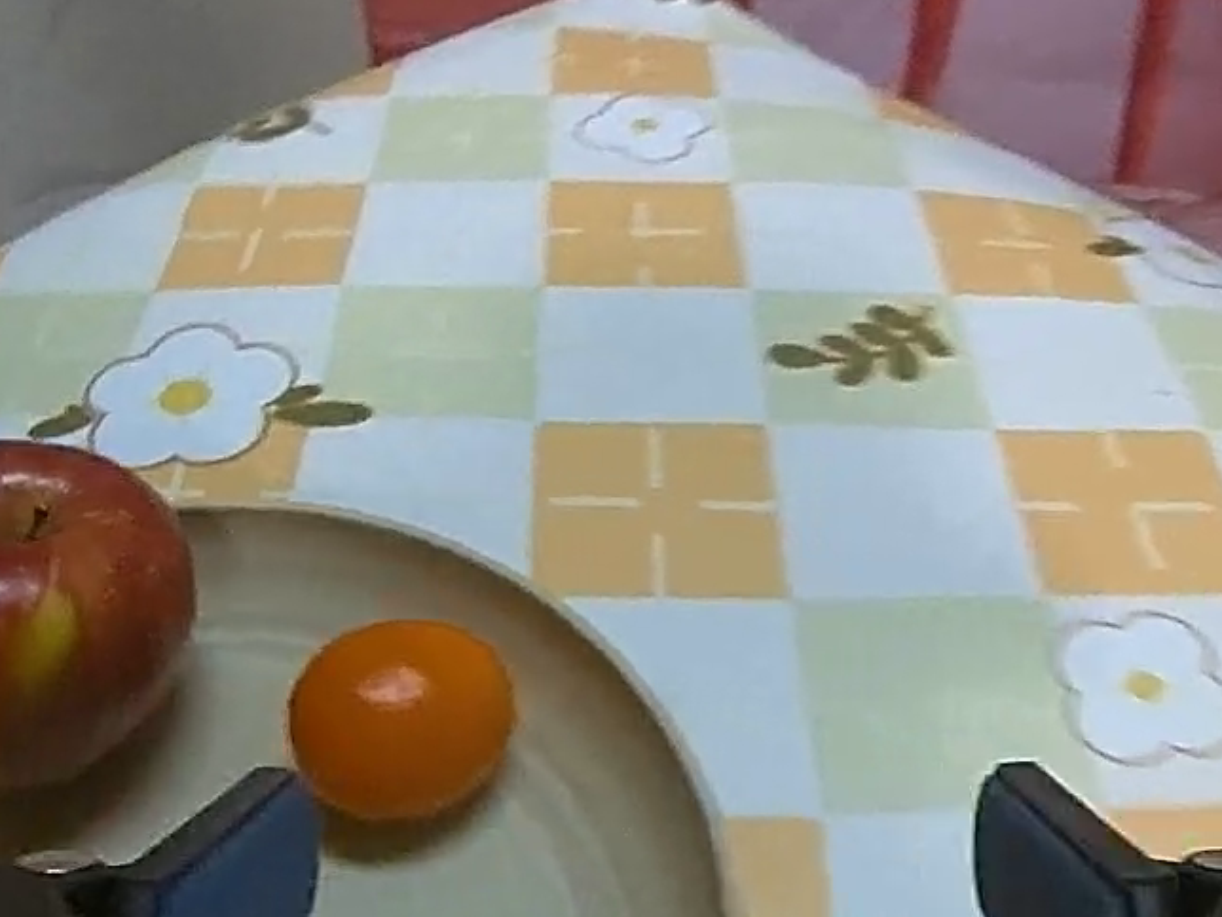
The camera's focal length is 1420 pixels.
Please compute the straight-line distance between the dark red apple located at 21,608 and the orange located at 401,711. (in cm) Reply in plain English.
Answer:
The distance from the dark red apple located at 21,608 to the orange located at 401,711 is 6.7 cm.
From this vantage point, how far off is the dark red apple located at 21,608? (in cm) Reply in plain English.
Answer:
Along the camera's viewing axis, the dark red apple located at 21,608 is 21.9 cm out.
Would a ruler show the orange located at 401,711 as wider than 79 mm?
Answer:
no
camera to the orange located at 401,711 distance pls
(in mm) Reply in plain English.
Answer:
The orange located at 401,711 lies at roughly 239 mm from the camera.
